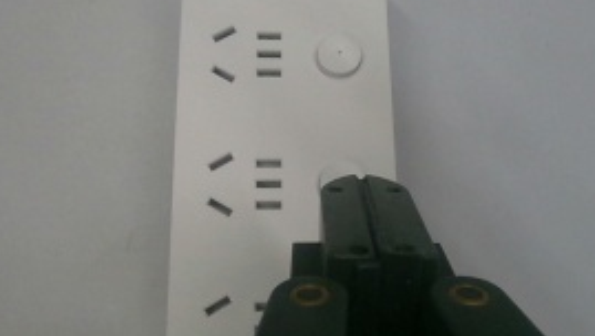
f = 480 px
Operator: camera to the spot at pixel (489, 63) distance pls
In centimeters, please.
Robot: About 19.3 cm
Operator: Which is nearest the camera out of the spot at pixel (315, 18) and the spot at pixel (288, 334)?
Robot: The spot at pixel (288, 334)
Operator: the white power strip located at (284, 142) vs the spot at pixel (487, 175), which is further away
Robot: The spot at pixel (487, 175)
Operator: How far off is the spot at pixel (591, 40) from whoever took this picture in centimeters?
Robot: About 19.8 cm
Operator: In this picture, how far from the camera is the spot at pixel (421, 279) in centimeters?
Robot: About 7.4 cm
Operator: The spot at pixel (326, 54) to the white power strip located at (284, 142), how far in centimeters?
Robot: About 3.2 cm
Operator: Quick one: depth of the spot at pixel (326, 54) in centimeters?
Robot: About 15.4 cm
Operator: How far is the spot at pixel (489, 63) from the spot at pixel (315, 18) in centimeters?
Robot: About 8.0 cm
